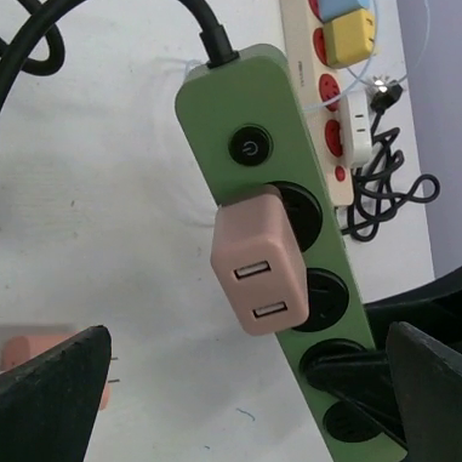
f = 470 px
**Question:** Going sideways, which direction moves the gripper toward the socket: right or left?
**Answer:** right

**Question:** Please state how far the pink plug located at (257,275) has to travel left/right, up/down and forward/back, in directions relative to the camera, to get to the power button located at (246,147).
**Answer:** 0.5 cm left / 4.9 cm up / 2.0 cm forward

